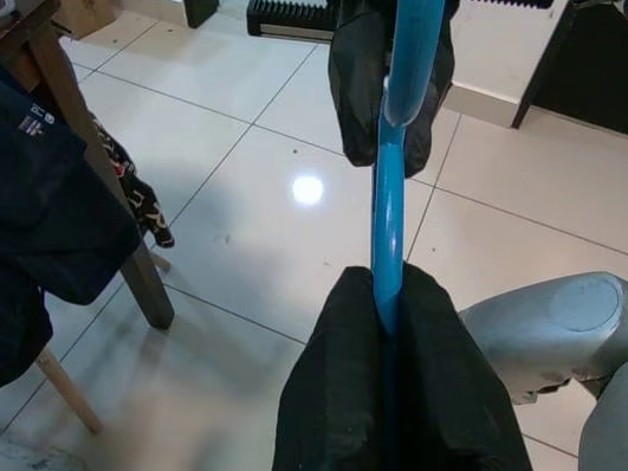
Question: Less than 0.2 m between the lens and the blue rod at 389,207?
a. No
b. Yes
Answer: b

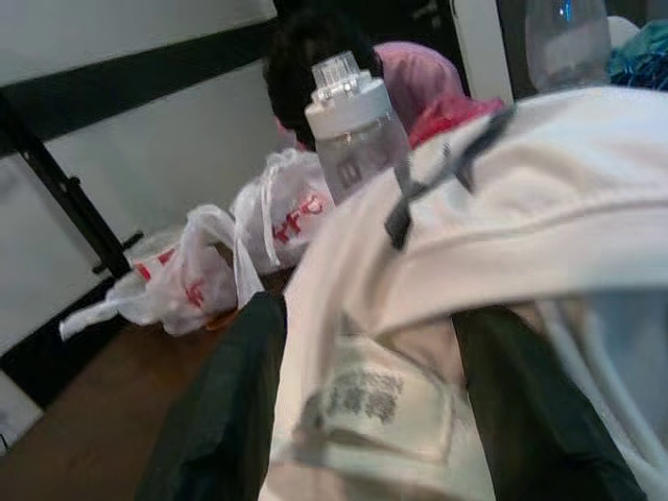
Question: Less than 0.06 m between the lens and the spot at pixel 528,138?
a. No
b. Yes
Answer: a

